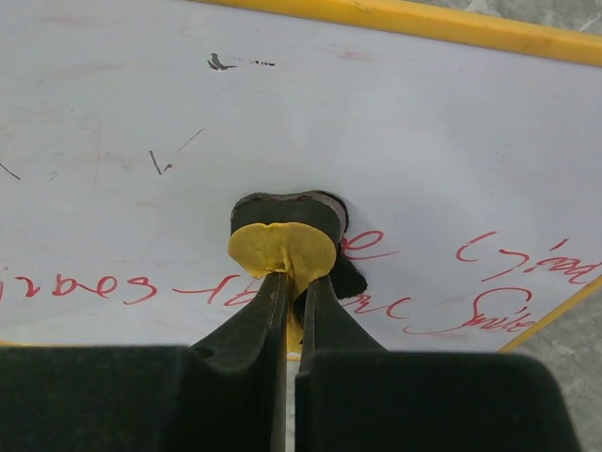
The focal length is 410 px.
**Question:** Could you estimate how far the surface at x=502, y=217 is from the camera? Roughly is fine.
**Answer:** That's 13 cm.

**Question:** How far back from the lens is the surface at x=186, y=271? Roughly is fine.
**Answer:** Somewhere near 17 cm.

**Question:** Quick one: how much further out is the surface at x=340, y=173 than the surface at x=494, y=87? Roughly is fine.
**Answer:** 2 cm, approximately.

**Question:** Please tell me the depth of the surface at x=481, y=81 as seen from the camera. Roughly is fine.
**Answer:** The camera is 10 cm from the surface at x=481, y=81.

**Question:** Checking: how far is the surface at x=308, y=128 from my camera right now? Roughly is fine.
**Answer:** Somewhere near 11 cm.

**Question:** please estimate depth for the surface at x=66, y=52
Roughly is fine.
**Answer:** Estimated at 10 cm.

